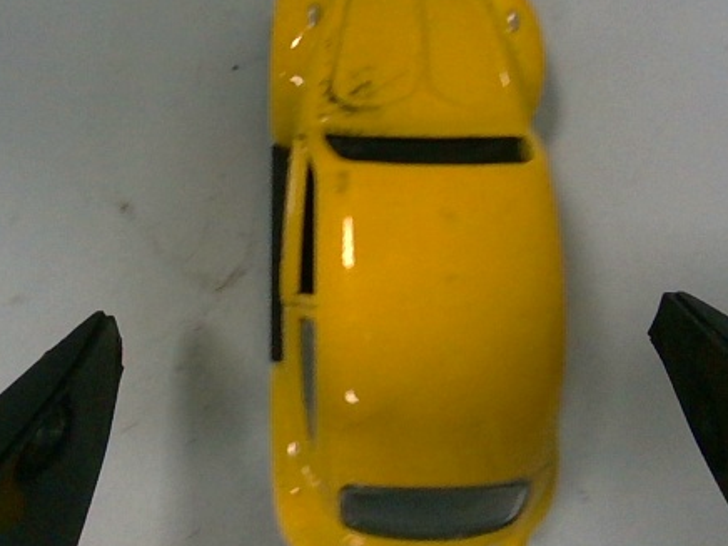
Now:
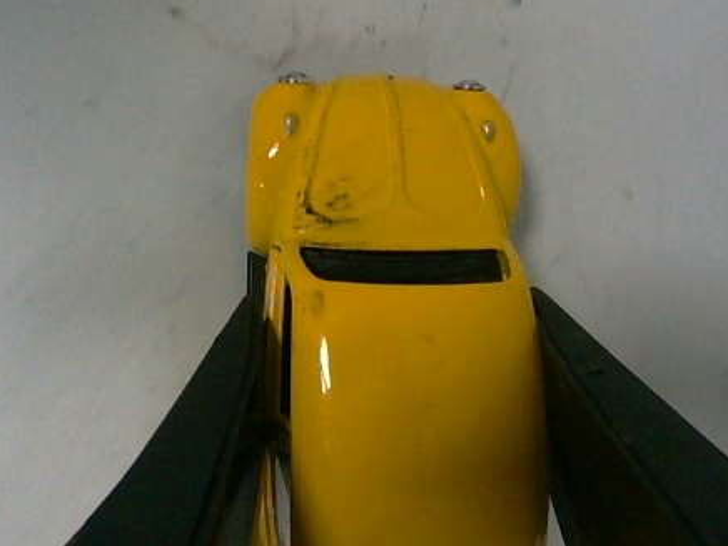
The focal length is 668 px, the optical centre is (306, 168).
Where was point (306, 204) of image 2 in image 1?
moved
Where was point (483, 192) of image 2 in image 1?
moved
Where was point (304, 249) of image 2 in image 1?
moved
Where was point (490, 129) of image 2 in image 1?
moved
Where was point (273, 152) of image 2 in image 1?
moved
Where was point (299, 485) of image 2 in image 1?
moved
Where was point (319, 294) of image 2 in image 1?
moved
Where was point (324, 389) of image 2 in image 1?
moved
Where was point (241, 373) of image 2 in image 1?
on the gripper
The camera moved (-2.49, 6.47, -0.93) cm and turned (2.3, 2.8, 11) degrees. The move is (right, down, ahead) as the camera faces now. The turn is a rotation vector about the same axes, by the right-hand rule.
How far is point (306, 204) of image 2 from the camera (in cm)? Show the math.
Same point in image 1: it moved, so can't triangulate
Estimated depth ≈ 10.0 cm
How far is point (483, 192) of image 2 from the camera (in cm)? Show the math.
Same point in image 1: it moved, so can't triangulate
Estimated depth ≈ 10.3 cm
